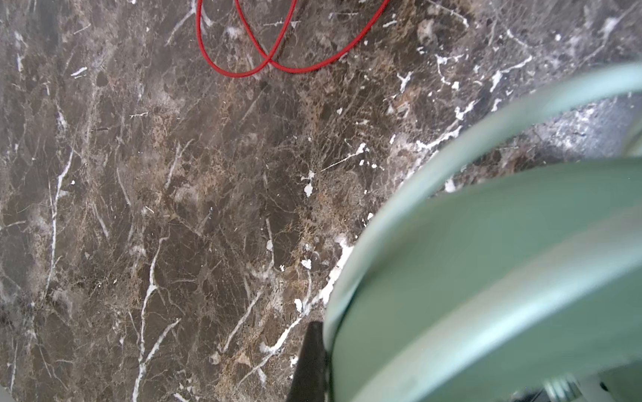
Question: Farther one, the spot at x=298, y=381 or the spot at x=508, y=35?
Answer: The spot at x=508, y=35

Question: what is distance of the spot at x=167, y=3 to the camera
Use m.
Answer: Around 0.241 m

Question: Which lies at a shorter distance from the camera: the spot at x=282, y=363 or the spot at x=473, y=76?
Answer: The spot at x=473, y=76

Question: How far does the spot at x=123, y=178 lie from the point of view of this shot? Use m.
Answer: Around 0.287 m

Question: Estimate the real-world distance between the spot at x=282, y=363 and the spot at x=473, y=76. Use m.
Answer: Around 0.285 m

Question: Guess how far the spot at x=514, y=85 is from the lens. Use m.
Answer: Around 0.164 m

